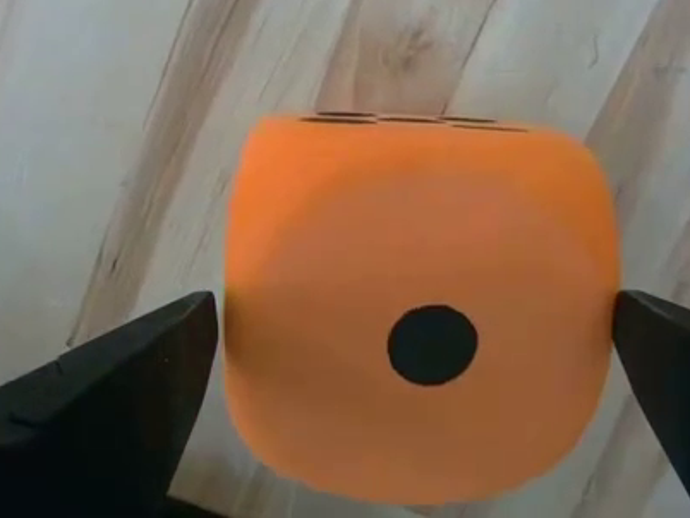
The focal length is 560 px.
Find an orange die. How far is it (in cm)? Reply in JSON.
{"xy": [421, 251], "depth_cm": 10.2}
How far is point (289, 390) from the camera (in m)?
0.11
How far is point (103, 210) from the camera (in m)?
0.18
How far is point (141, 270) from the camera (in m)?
0.18
